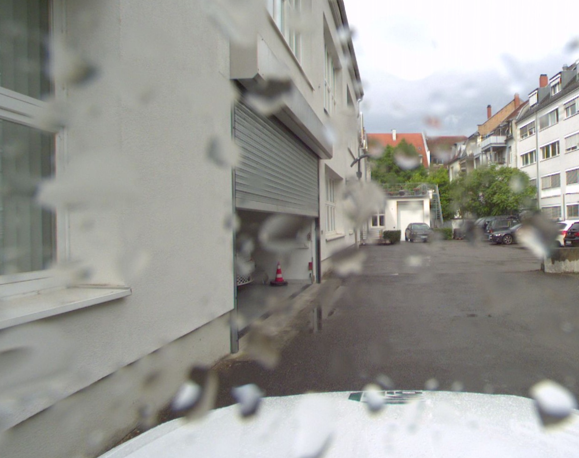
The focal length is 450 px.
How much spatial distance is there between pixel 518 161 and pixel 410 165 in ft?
75.9

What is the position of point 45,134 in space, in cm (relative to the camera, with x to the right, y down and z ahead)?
(-170, -68, 368)

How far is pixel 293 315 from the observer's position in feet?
25.4

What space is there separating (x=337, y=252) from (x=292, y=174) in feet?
22.6

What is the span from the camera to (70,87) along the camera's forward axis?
351 cm

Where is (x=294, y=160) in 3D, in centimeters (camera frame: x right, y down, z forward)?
(19, -134, 912)

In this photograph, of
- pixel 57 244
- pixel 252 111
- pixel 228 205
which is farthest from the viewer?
pixel 252 111

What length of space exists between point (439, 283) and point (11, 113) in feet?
30.1

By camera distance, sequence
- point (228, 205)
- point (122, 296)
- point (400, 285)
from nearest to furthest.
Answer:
point (122, 296), point (228, 205), point (400, 285)

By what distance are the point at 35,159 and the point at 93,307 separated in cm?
125

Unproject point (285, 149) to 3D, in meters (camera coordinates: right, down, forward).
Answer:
(0.01, -1.40, 8.23)

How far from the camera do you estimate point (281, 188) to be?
26.1 ft

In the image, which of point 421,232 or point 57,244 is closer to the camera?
point 57,244

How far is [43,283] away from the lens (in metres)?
3.41

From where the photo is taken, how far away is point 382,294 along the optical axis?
931 centimetres

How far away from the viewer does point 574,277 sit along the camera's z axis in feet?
32.5

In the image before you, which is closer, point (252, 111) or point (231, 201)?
point (231, 201)

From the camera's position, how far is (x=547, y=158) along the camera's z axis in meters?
41.0

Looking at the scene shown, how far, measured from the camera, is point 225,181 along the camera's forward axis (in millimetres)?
5374

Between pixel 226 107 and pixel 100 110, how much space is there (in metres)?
2.06

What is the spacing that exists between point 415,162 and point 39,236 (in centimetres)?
7030

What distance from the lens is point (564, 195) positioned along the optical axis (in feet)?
122

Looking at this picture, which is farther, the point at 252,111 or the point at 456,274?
the point at 456,274
